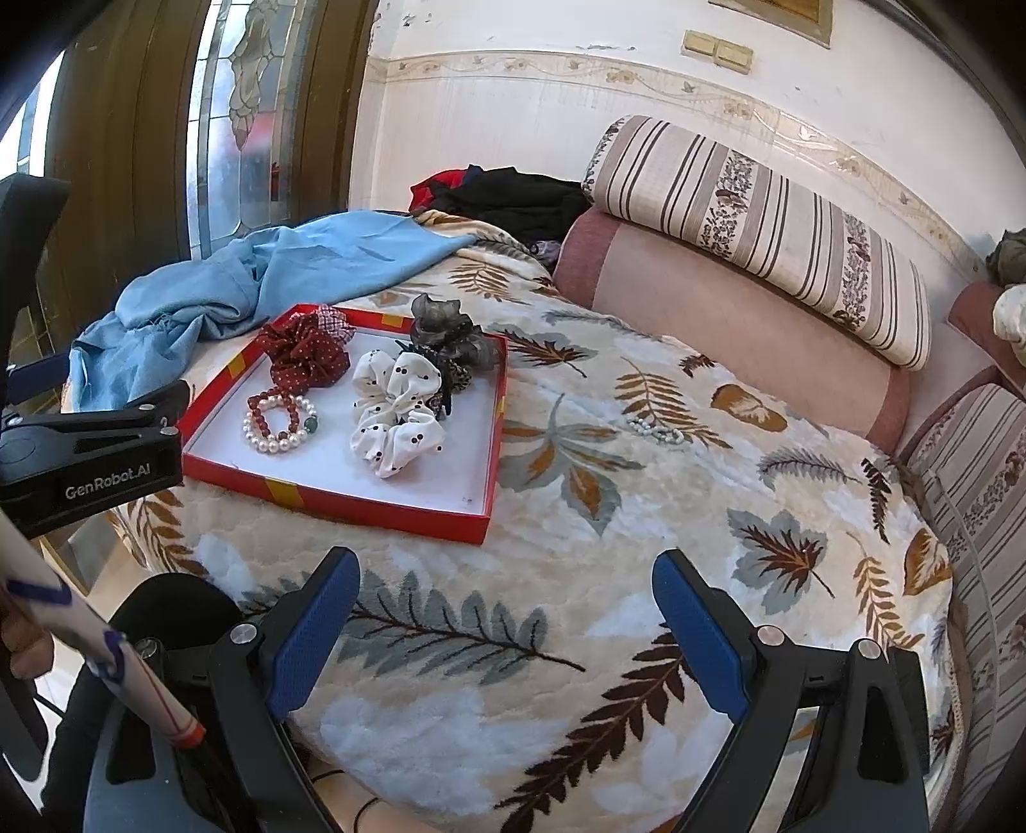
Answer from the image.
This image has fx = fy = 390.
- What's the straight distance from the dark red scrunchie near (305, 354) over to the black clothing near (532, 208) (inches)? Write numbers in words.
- twenty-seven inches
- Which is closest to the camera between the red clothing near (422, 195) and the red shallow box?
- the red shallow box
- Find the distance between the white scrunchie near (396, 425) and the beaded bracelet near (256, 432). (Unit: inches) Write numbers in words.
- five inches
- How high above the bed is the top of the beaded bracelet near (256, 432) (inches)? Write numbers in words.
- one inch
